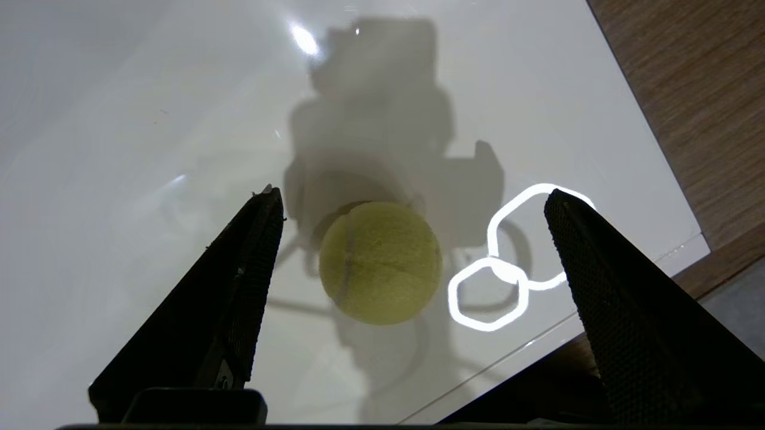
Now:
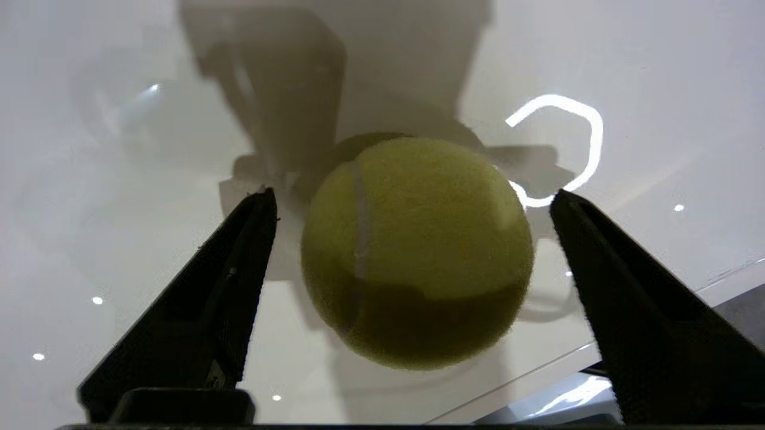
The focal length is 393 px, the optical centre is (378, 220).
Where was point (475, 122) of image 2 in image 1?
[419, 196]
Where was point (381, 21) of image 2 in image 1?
[365, 145]
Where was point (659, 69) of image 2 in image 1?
[519, 168]
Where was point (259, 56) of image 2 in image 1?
[301, 162]
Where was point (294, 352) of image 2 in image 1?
[308, 351]
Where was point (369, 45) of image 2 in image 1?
[359, 157]
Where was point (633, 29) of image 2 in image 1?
[499, 148]
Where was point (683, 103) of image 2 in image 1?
[538, 186]
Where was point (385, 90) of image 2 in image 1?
[367, 179]
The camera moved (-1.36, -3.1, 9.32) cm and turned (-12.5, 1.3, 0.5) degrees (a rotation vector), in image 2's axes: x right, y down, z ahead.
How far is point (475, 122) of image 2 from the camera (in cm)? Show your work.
Match in image 1: (419, 196)
Lens distortion: small
Corrected for the turn = (419, 196) rotated by (12.5, -1.3, -0.5) degrees = (411, 107)
Disparity in x = 411 - 475 = -64 px
Pixels from centre = 411 - 378 = 33 px
Depth = (focal length * move right - pixels from centre * move ahead) / disparity = (393 * (-1.36) - 33 * 9.32) / (-64) = (-534.48 - 307.56) / (-64) = -842.04 / (-64) = 13.2 cm
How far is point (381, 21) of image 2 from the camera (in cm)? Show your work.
Match in image 1: (365, 145)
Lens distortion: small
Corrected for the turn = (365, 145) rotated by (12.5, -1.3, -0.5) degrees = (354, 51)
Disparity in y = 51 - 21 = 30 px
Pixels from centre = 51 - 220 = -169 px
Depth = (focal length * move down - pixels from centre * move ahead) / disparity = (393 * (-3.1) - (-169) * 9.32) / 30 = (-1218.3 - (-1575.08)) / 30 = 356.78 / 30 = 11.9 cm
